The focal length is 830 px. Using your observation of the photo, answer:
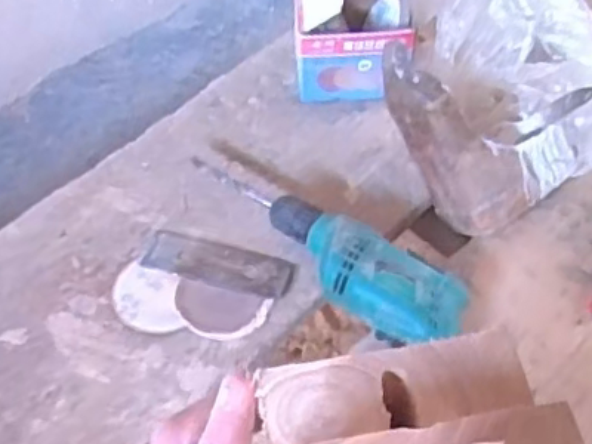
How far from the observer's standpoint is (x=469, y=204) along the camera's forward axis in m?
0.855

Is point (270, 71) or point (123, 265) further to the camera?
point (270, 71)

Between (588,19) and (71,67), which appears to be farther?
(71,67)

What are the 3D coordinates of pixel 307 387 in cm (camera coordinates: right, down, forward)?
(0.4, 6.1, 30.8)

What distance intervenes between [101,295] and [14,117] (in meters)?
0.272

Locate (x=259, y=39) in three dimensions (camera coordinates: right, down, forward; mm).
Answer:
(-51, -256, 1162)

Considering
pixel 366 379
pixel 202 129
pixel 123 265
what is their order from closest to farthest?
pixel 366 379
pixel 123 265
pixel 202 129

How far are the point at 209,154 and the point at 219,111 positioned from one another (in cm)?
7.1

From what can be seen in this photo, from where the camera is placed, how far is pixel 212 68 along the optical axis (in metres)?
1.148

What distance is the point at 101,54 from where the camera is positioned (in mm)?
1004

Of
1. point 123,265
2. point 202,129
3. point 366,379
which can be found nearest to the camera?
point 366,379

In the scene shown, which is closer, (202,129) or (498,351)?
(498,351)

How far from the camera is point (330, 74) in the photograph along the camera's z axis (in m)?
0.967

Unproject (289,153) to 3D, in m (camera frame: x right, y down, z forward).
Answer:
(-0.008, -0.079, 0.951)

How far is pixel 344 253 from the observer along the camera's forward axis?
0.800 m

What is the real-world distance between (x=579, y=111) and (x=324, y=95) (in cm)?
28.9

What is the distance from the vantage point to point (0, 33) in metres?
0.882

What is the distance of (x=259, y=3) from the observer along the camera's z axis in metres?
1.126

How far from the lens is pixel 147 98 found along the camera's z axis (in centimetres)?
110.3

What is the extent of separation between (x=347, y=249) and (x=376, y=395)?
0.496 meters

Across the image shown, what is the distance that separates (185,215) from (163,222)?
2.5cm

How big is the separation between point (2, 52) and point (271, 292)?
394mm

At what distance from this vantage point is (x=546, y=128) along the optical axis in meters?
0.874
